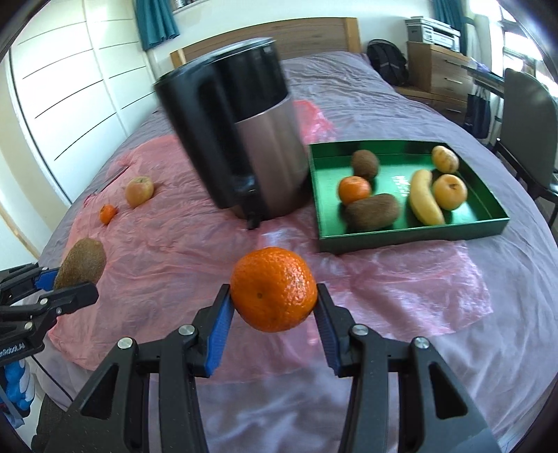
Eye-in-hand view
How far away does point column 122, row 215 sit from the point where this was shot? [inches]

Looks like 15.5 inches.

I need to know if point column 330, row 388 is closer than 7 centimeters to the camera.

No

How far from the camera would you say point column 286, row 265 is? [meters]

Point column 286, row 265 sits about 0.102 meters away.

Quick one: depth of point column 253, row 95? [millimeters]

It's 178 millimeters away.

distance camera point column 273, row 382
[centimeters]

Looks like 14.8 centimeters.

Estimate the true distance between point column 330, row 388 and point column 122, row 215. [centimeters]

About 49.0 centimeters.

